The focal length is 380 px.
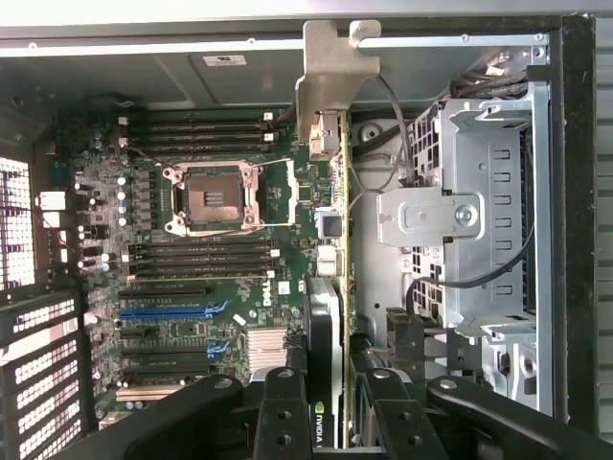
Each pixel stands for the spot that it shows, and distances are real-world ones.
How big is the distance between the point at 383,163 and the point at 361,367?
0.321m

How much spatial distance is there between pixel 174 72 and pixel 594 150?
310mm

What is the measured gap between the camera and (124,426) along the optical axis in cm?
8.0

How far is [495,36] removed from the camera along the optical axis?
9.77 inches

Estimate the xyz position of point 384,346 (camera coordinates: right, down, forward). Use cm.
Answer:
(8.5, 12.0, 40.5)

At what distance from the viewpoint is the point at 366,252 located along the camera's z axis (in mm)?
408

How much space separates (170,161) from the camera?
0.387 meters

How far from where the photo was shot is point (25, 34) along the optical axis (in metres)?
0.235

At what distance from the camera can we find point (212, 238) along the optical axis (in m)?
0.389

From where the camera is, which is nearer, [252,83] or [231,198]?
[252,83]

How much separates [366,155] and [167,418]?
1.189ft

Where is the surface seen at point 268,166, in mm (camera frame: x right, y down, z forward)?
(-38, -71, 390)

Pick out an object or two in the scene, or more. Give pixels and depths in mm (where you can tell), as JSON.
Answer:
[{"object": "green motherboard", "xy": [297, 219]}, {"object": "gpu", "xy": [325, 317], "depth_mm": 132}]

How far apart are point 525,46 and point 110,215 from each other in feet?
1.281

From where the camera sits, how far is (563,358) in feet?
0.822

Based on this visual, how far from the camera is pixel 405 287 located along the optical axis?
1.360 feet

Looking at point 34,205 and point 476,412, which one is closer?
point 476,412

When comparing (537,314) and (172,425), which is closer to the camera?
(172,425)
